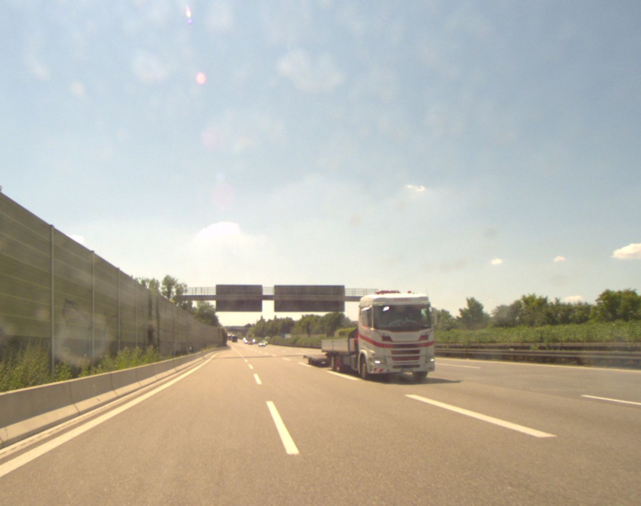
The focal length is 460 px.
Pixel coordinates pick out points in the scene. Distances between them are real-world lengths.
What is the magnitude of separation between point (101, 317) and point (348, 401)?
11679mm

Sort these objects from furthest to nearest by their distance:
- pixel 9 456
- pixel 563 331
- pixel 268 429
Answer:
pixel 563 331 → pixel 268 429 → pixel 9 456

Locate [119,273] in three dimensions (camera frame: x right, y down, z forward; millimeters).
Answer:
(-9895, 882, 21663)

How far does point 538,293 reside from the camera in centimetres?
6878

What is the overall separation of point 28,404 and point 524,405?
11.0m

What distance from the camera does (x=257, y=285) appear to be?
196ft

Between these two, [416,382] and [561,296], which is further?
[561,296]

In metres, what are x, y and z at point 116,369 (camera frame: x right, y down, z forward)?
(-7.70, 4.22, 15.89)

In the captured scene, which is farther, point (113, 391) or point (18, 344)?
point (113, 391)

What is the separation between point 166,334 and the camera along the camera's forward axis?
36.0 meters

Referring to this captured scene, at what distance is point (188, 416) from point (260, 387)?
7.03 metres

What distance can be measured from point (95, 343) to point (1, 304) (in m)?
7.36

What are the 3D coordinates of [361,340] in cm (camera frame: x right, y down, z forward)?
(167, 375, 1984)

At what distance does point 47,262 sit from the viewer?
13.4 m

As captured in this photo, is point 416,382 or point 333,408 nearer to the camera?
point 333,408

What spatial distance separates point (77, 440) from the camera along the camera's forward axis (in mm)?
7441

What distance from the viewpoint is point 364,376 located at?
21191 mm

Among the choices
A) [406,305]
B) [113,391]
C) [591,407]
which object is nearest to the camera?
[591,407]

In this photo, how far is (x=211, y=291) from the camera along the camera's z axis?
57160 millimetres

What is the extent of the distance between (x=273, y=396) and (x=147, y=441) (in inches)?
263

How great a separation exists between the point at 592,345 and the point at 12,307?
24.7 m

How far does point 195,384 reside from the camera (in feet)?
60.6

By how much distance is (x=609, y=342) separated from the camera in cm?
2305
